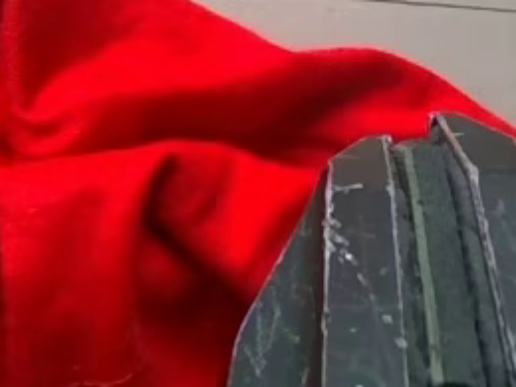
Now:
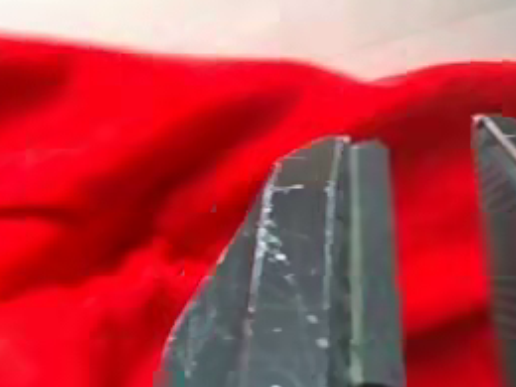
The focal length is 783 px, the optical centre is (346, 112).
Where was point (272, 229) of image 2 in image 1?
on the gripper
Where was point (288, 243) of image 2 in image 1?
on the gripper
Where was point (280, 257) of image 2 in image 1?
on the gripper
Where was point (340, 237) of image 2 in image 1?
on the gripper
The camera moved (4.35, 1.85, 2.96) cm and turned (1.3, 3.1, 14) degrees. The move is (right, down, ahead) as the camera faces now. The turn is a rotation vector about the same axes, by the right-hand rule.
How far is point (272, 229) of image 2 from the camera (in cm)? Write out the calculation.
Match in image 1: it moves with the camera, so can't triangulate
Depth: about 6.9 cm
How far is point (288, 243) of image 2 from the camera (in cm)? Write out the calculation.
Match in image 1: it moves with the camera, so can't triangulate
Depth: about 6.8 cm
